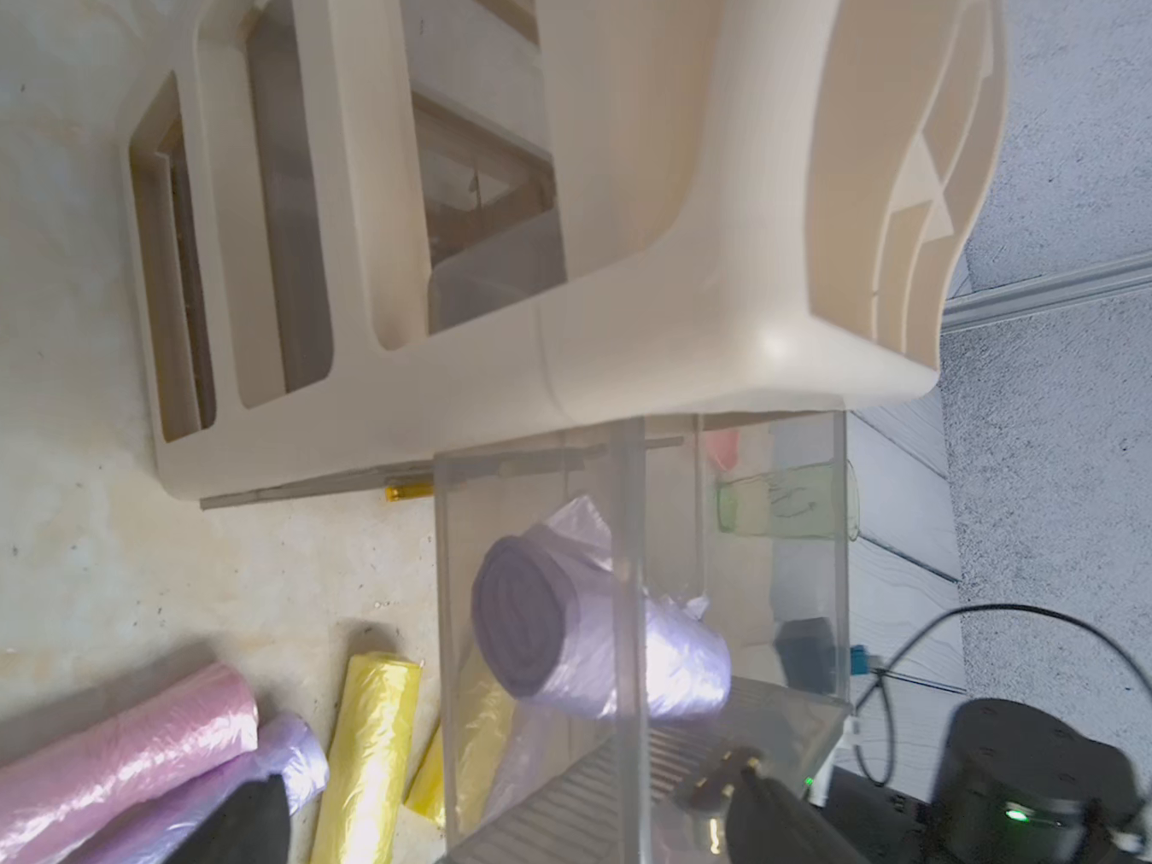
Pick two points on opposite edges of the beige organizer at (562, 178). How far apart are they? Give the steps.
Real size ≈ 32.6 cm
Opposite edges: (129, 216), (974, 216)
Size in the image = 974 − 129 = 845 px
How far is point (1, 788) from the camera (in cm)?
18.8
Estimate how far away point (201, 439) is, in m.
0.21
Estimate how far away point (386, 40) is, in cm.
14.6
